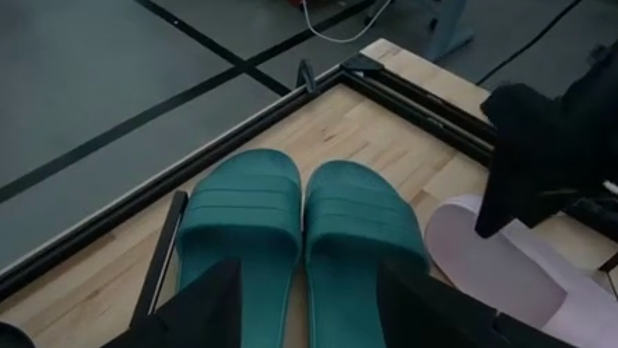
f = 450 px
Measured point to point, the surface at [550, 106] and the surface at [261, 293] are 23 centimetres apart.
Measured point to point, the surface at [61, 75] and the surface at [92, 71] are 14 centimetres apart.
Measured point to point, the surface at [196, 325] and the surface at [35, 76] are 241 centimetres apart.
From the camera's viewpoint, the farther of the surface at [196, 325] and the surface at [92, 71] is the surface at [92, 71].
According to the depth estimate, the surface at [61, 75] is 208 centimetres from the camera.
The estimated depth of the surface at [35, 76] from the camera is 205 centimetres.
